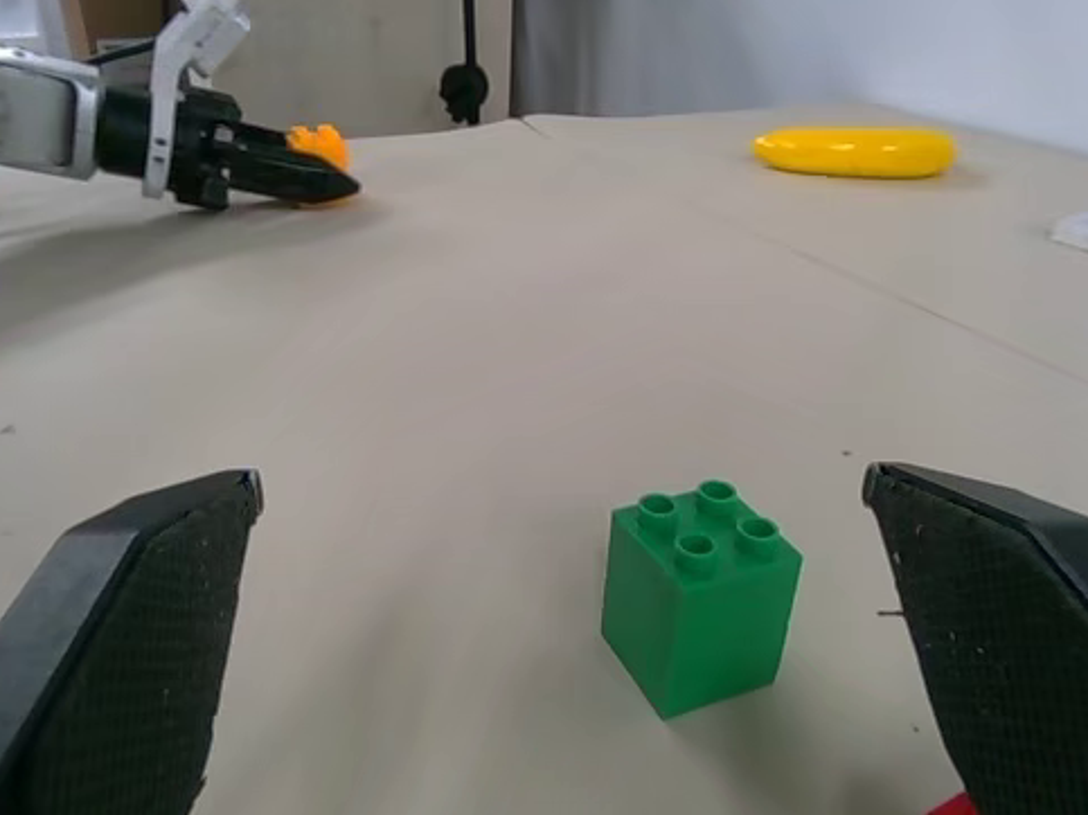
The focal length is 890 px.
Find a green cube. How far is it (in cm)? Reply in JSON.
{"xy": [701, 584], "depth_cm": 18.5}
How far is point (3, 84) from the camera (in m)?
0.439
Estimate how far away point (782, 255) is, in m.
0.478
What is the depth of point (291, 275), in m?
0.441
